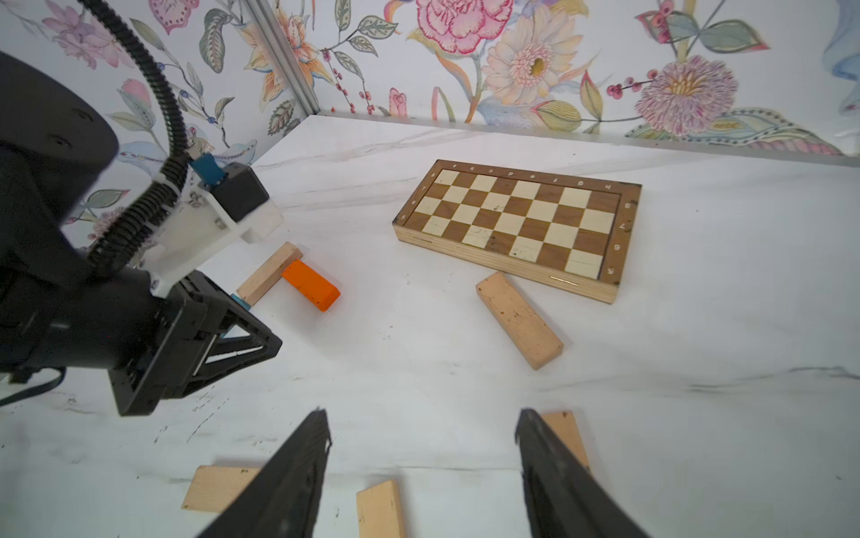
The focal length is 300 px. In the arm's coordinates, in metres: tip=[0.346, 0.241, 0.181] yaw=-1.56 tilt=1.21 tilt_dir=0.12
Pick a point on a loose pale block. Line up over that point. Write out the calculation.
Loose pale block: pixel (379, 508)
Where the gripper would land: (479, 495)
Error right in the picture ≈ -0.070 m
Error up in the picture ≈ -0.007 m
Picture right, in the arm's axes = (cos(yaw), sin(yaw)) = (cos(-1.56), sin(-1.56)) = (0.011, -1.000)
Picture up, in the arm's axes = (-sin(yaw), cos(yaw)) = (1.000, 0.011)
Move = error right · picture right + error up · picture up = -0.070 · (0.011, -1.000) + (-0.007) · (1.000, 0.011) = (-0.008, 0.070) m
New position = tip + move = (0.346, 0.241) + (-0.008, 0.070) = (0.338, 0.311) m
Distance to move = √((-0.008)² + 0.070²) = 0.070 m
Lined up already (within 0.02 m)? 0.070 ≥ 0.02, so no
